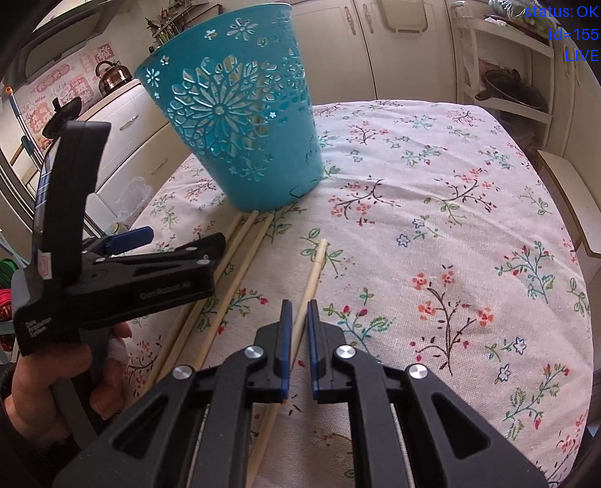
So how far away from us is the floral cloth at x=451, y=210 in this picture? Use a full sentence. The image puts the floral cloth at x=451, y=210 at a depth of 14.0 cm.
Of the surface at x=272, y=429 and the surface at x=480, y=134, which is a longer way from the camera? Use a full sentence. As for the surface at x=272, y=429 and the surface at x=480, y=134, the farther away is the surface at x=480, y=134.
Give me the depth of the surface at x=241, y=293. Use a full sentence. The camera is separated from the surface at x=241, y=293 by 15.2 cm.
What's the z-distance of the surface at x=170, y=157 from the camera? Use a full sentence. The distance between the lens and the surface at x=170, y=157 is 113.0 cm.
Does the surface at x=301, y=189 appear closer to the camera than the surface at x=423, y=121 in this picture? yes
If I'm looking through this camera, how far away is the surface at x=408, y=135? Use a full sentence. The surface at x=408, y=135 sits 21.2 cm from the camera.
